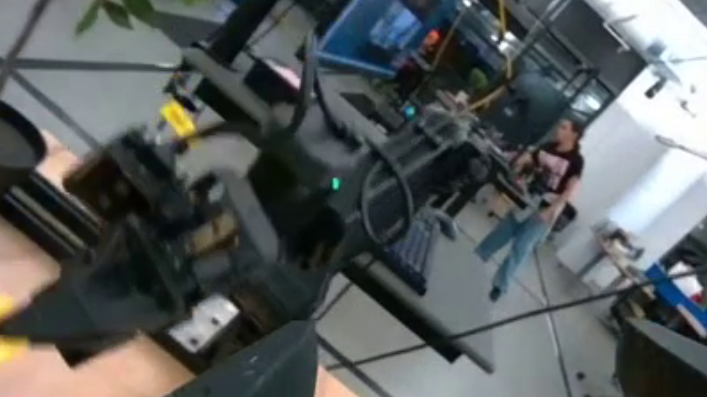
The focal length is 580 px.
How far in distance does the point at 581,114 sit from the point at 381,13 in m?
4.45

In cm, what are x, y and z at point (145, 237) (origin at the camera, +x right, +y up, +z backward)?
(-10.8, -2.1, -31.6)

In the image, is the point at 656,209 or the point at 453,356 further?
the point at 656,209

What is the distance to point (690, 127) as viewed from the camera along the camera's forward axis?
4.73m

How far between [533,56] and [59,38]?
11.687 ft

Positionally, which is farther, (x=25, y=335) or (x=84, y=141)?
(x=84, y=141)

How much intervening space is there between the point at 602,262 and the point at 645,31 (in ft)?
6.96

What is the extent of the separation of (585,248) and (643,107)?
4.579 ft

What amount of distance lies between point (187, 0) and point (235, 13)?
52.1 centimetres

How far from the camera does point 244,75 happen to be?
106.9 cm

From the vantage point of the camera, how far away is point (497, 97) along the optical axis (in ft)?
12.23

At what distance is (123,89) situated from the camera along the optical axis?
125.70 inches

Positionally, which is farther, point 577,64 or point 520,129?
point 577,64

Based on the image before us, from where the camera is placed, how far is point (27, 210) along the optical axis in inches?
25.47

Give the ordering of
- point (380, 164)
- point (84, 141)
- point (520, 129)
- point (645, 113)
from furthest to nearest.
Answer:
1. point (645, 113)
2. point (520, 129)
3. point (84, 141)
4. point (380, 164)

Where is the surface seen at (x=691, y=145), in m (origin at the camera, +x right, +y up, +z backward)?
(2.953, 0.475, -4.783)

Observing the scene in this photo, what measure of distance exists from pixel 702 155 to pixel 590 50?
1350 millimetres

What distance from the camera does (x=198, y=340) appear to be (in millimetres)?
644

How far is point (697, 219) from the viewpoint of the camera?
4.86 meters

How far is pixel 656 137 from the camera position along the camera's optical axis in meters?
4.90

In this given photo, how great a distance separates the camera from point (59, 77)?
288.2 centimetres

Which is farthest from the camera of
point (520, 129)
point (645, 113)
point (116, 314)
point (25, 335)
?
point (645, 113)

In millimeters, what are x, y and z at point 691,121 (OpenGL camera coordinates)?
(2902, 665, -4713)
